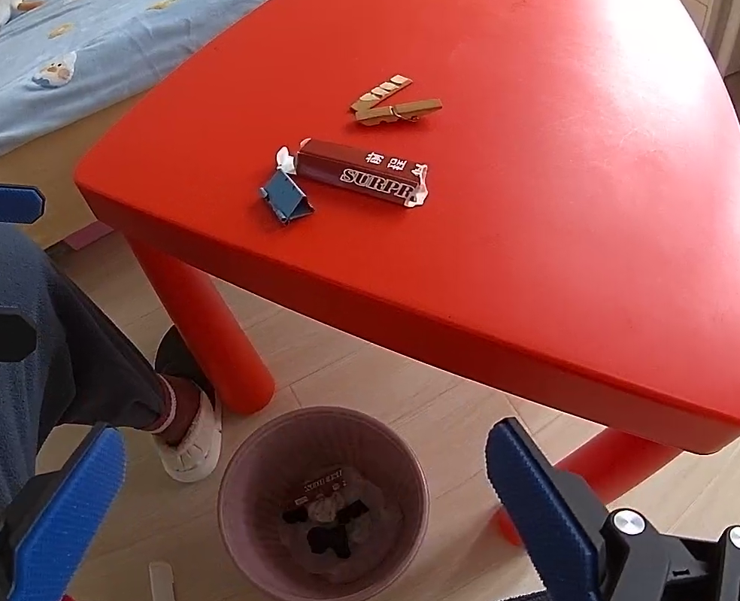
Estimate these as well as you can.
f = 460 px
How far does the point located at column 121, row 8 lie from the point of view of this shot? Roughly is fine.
748 mm
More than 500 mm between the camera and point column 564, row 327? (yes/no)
no
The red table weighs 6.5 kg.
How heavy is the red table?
The red table weighs 6.5 kg.
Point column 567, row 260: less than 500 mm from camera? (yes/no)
yes
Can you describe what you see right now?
I see a red table with a few small items on it, a bin on the floor below, a person's leg and foot to the left, and part of a bed behind.
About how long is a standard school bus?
A full-size school bus is roughly 11 to 12 meters long.
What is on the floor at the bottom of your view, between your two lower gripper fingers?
It is a round, pinkish trash bin with some litter inside.
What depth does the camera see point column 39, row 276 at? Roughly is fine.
285 mm
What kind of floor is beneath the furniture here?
It is a light floor that looks like wood planks.
